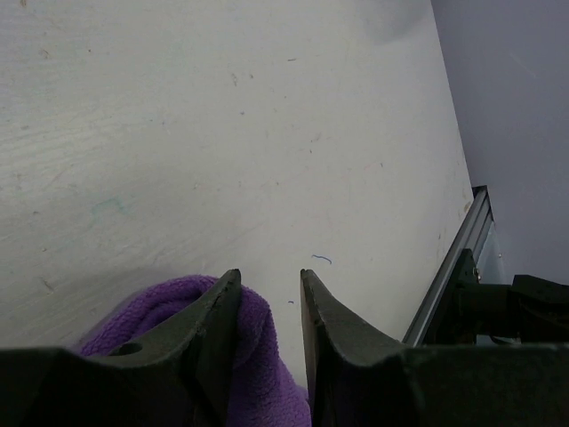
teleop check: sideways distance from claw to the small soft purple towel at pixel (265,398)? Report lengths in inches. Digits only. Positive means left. +0.1
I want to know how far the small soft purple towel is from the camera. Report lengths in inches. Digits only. 5.5
